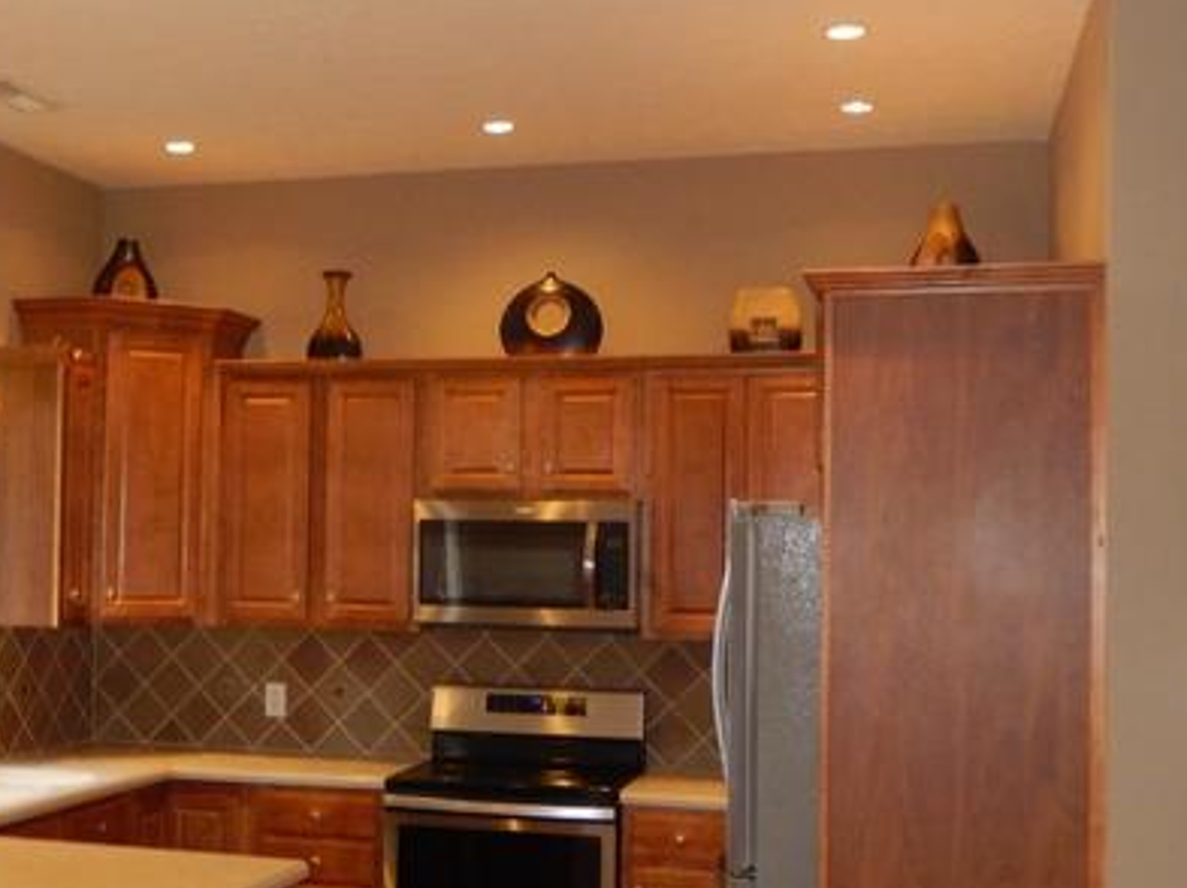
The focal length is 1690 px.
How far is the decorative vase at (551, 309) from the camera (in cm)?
580.0
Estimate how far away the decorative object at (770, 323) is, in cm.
572.2
